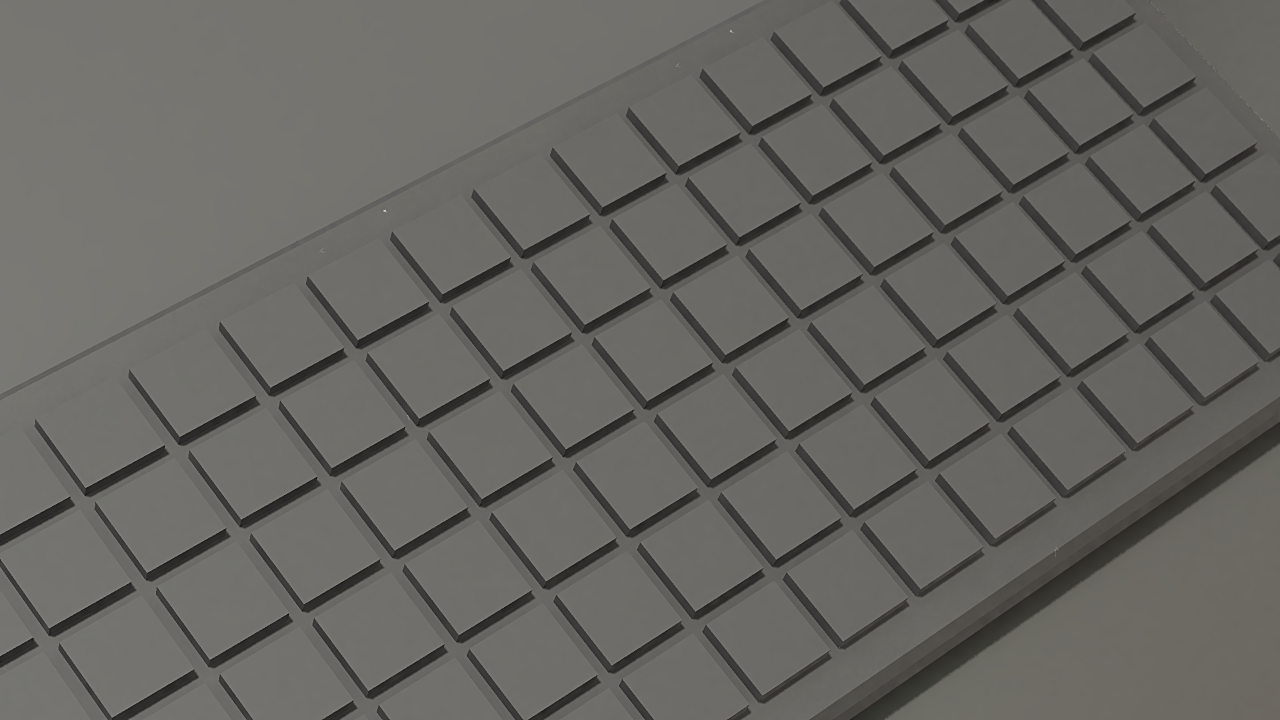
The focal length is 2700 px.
[INFO] camera-to-keyboard at (669, 389) distance (meters): 0.50
[INFO] distance from camera to pixel (1187, 479) (meters): 0.52
[INFO] Euclidean distance the keyboard at (669, 389) to pixel (45, 401) (meters): 0.11
[INFO] Euclidean distance pixel (779, 47) to pixel (466, 327) (meters): 0.10
[INFO] pixel (1187, 479) → pixel (619, 507) length (meters): 0.12
[INFO] closer: pixel (429, 609) or pixel (1051, 70): pixel (429, 609)
[INFO] depth to pixel (45, 401) (meters): 0.47
